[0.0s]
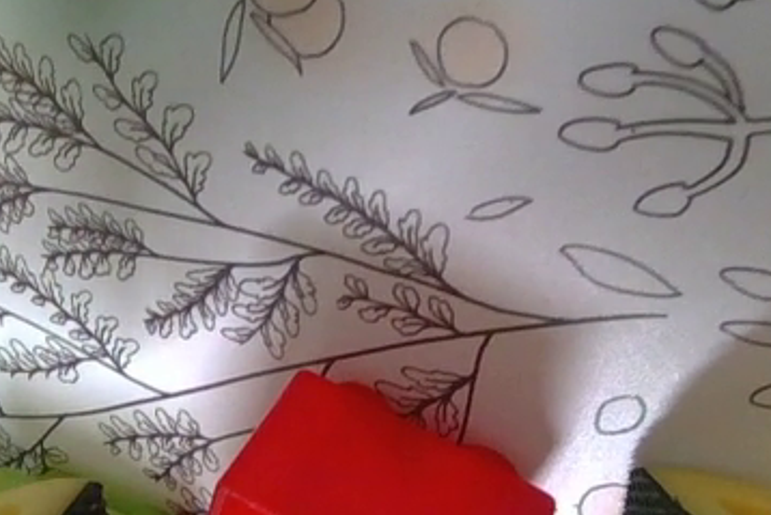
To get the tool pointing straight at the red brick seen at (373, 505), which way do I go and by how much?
right by 0 millimeters and up by 7 millimeters
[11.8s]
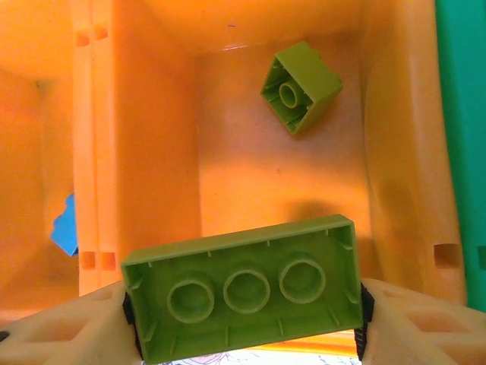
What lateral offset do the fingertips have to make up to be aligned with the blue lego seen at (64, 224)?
left by 105 millimeters
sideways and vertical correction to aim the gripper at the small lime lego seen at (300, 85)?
right by 25 millimeters and up by 54 millimeters
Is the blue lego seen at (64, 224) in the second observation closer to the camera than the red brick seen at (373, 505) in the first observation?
no
